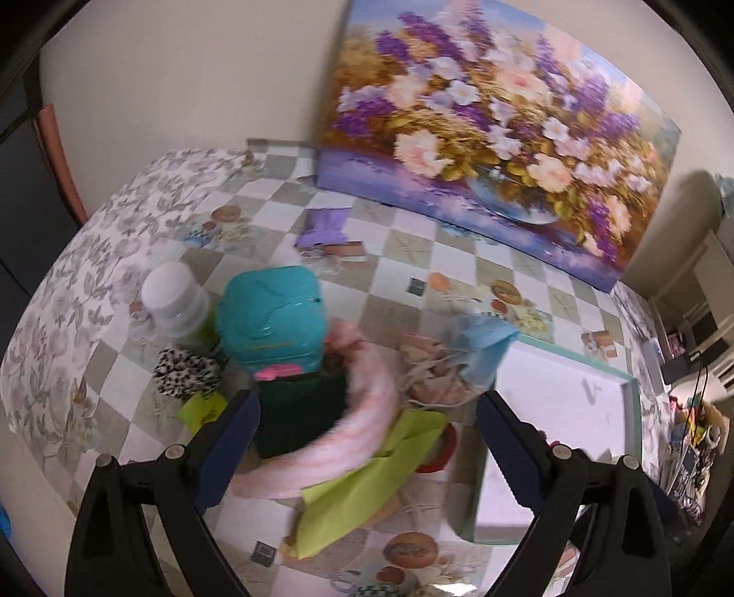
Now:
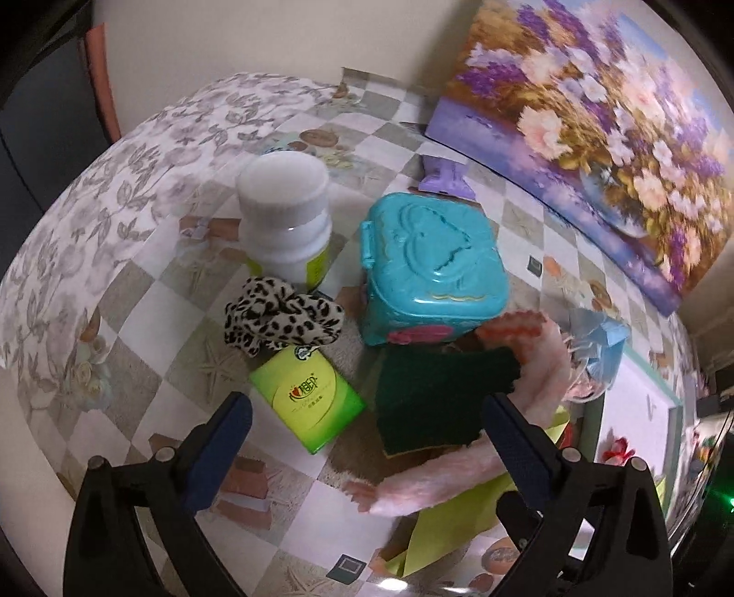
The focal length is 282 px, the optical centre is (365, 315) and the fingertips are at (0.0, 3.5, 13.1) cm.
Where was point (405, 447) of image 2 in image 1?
[272, 453]
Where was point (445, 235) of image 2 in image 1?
[265, 300]
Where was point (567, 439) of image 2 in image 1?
[458, 440]
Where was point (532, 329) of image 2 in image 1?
[348, 356]
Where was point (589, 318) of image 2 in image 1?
[462, 326]
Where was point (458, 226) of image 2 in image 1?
[278, 289]
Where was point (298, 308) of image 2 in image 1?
[183, 367]
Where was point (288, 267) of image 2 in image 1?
[185, 339]
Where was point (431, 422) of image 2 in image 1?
[291, 434]
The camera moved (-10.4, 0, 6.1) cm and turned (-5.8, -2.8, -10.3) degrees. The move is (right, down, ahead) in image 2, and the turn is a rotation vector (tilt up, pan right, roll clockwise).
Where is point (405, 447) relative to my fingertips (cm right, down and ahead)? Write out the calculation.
In image 1: (272, 453)
Lens distortion: too large to triangulate
Depth ≈ 15.2 cm
Right of the camera ≈ 2.3 cm
Down from the camera ≈ 7.8 cm
Offset = (right, down, depth) - fingertips = (2.3, 7.8, 15.2) - (0.0, 3.5, 13.1) = (2.3, 4.3, 2.1) cm
Between the fingers? no
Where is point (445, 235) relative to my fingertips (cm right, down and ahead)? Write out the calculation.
In image 1: (265, 300)
Lens distortion: small
Corrected for the turn = (265, 300) rotated by (5.8, 2.8, 10.3) degrees = (286, 255)
Parallax in x = 286 - 445 = -159 px
Pixels from centre = 286 - 365 = -79 px
Depth = (focal length × move right - pixels from centre × move ahead) / parallax = (282 × (-10.4) - (-79) × 6.1) / (-159) = (-2932.8 - (-481.9)) / (-159) = -2450.9 / (-159) = 15.4 cm
Right of the camera ≈ 4.6 cm
Down from the camera ≈ -4.6 cm
Offset = (right, down, depth) - fingertips = (4.6, -4.6, 15.4) - (0.0, 3.5, 13.1) = (4.6, -8.1, 2.3) cm
Between the fingers? no
